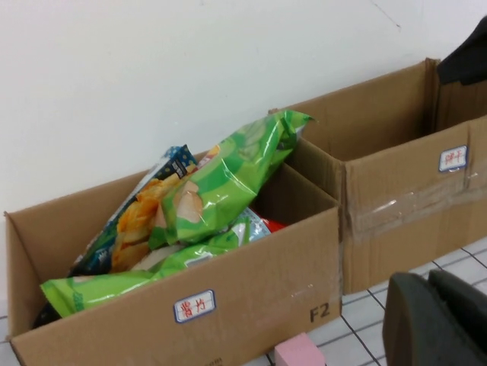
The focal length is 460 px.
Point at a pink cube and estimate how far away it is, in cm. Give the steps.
Position in the image: (298, 351)
Edge pixels: (275, 349), (318, 349)
Size in pixels = 318 - 275 = 43 px
True size ~ 4.3 cm
Distance = focal length * true size / size in pixels = 460 * 4.3 / 43 = 46.0 cm
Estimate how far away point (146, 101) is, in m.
0.565
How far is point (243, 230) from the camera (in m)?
0.465
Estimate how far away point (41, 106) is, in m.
0.523
